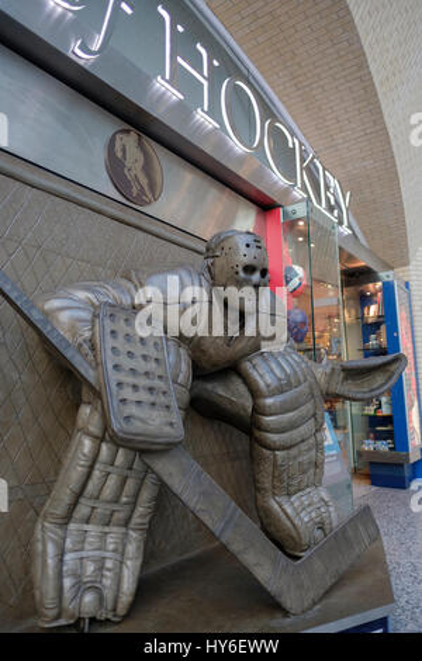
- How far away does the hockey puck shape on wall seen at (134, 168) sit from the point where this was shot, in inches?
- Approx. 92.1 inches.
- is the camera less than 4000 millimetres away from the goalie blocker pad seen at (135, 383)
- Yes.
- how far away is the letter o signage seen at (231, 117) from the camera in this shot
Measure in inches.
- Approx. 113.1 inches.
